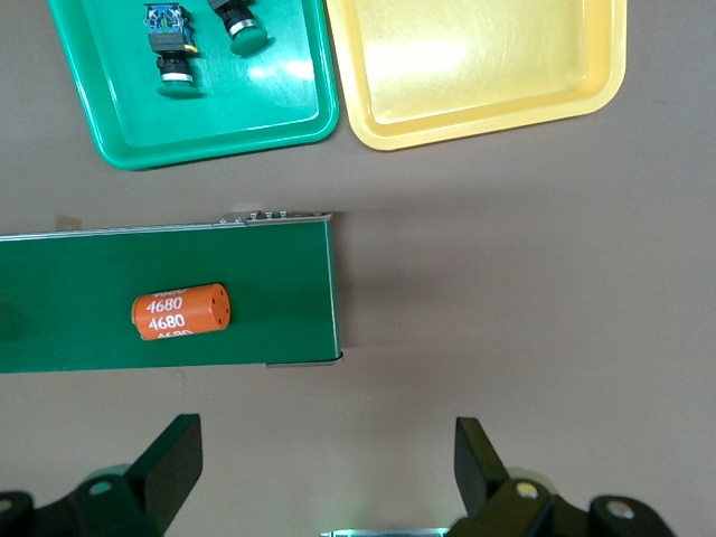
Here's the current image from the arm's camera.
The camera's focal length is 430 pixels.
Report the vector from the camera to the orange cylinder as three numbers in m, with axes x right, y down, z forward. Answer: [-0.157, 0.038, 0.408]
